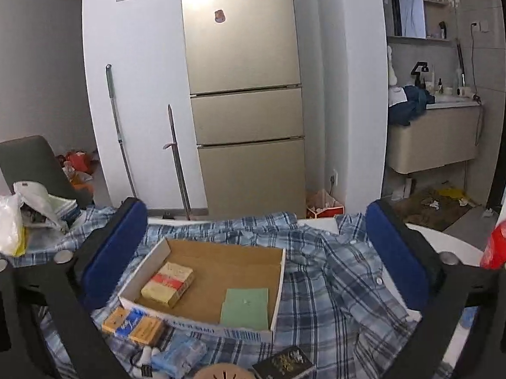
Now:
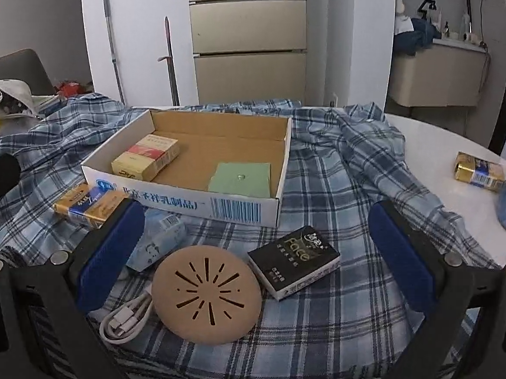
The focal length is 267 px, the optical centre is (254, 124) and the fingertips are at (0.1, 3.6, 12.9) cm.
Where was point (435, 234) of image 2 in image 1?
[385, 350]
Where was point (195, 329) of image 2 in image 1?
out of view
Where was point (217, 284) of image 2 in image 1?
out of view
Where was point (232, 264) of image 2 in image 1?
[241, 374]
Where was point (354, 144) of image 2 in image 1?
[336, 273]
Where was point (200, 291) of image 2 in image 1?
out of view
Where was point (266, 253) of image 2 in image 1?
[263, 366]
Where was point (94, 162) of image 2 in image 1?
[127, 293]
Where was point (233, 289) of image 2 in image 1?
out of view
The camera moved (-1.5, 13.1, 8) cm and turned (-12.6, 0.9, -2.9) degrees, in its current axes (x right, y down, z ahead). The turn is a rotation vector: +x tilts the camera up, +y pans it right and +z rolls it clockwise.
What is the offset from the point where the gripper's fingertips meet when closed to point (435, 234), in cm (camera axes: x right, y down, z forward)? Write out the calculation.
Same point in image 1: (385, 350)
Lens distortion: too large to triangulate
Depth by eye ≈ 17.3 cm
Right of the camera ≈ 15.3 cm
Down from the camera ≈ 9.3 cm
Offset = (right, down, depth) - fingertips = (15.3, 9.3, 17.3) - (0.1, 3.6, 12.9) = (15.2, 5.7, 4.4) cm
Between the fingers? no
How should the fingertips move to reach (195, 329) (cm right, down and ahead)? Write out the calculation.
Same point in image 1: out of view, so can't triangulate
Depth by eye ≈ 13.2 cm
Right of the camera ≈ -3.8 cm
Down from the camera ≈ 13.4 cm
Offset = (right, down, depth) - fingertips = (-3.8, 13.4, 13.2) - (0.1, 3.6, 12.9) = (-3.9, 9.8, 0.3) cm
Between the fingers? no
